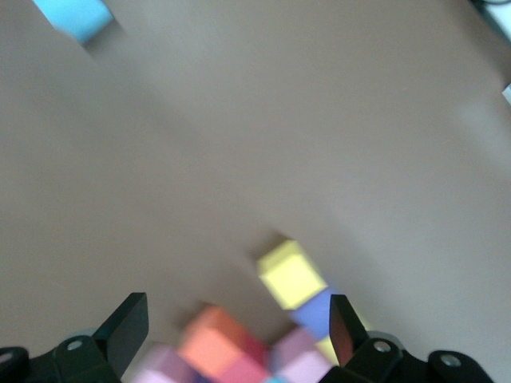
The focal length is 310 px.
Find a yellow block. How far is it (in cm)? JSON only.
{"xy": [288, 274], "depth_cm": 42.2}
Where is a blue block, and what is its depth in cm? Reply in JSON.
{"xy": [311, 315], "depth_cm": 43.1}
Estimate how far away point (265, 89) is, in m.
0.438
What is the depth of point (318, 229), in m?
0.476
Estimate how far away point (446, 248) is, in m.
0.482
